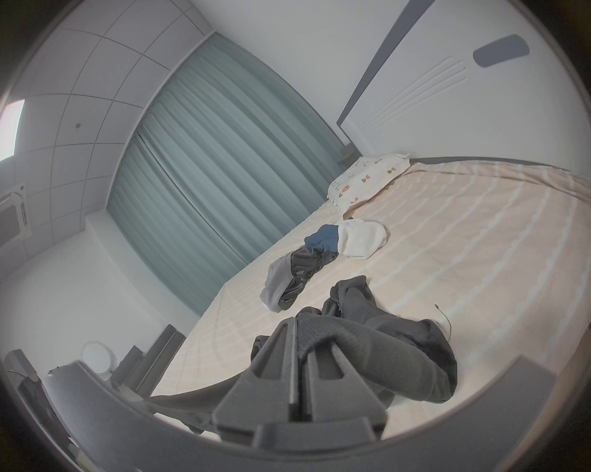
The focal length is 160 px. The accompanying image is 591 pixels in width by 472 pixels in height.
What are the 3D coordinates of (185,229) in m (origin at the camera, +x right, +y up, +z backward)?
(-1.423, 0.091, -1.835)

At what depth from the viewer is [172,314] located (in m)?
2.075

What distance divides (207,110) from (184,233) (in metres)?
1.525

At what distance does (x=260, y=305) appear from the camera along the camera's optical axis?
2.171ft

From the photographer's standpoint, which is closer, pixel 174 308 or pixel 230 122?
pixel 230 122

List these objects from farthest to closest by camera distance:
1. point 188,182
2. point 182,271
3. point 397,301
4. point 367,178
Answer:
point 182,271 > point 188,182 > point 367,178 > point 397,301

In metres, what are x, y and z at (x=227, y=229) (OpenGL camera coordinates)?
(-0.804, 0.086, -1.806)

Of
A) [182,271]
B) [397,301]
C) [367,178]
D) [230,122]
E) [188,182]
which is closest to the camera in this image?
[397,301]

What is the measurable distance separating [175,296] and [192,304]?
1.250ft

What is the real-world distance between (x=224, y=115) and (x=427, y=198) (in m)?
1.904

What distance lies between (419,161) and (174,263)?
9.567ft

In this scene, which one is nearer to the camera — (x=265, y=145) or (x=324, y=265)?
(x=324, y=265)

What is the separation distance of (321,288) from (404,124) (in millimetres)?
713

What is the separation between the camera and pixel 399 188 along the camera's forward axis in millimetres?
572

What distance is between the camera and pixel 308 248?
1.873ft

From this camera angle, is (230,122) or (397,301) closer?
(397,301)

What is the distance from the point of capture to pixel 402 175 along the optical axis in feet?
2.029

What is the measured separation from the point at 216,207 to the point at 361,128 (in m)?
1.629

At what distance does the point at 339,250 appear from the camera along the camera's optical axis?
468mm

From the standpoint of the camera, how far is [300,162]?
1.529 meters

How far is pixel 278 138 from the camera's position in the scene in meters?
1.448

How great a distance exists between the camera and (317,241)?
0.571 m

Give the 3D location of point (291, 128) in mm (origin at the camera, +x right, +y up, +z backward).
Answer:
(-35, 1074, -1411)
